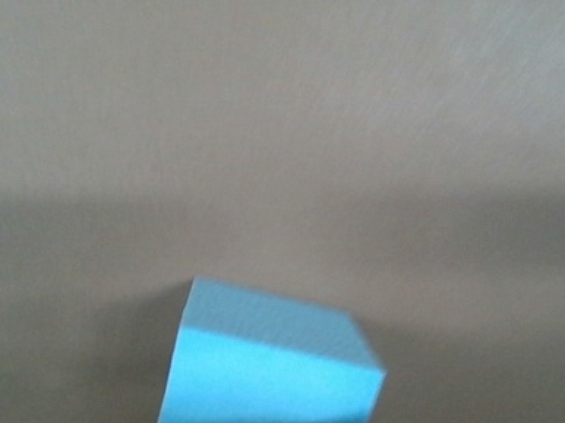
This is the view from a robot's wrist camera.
Query: Say the depth of the spot at pixel (472, 123).
Result: 200 millimeters
Query: Has the blue block at (262, 420) got more than 300 millimeters of space between it and the camera? (Y/N)
Result: N
Query: Camera distance of the spot at pixel (10, 403)?
Result: 196 millimeters
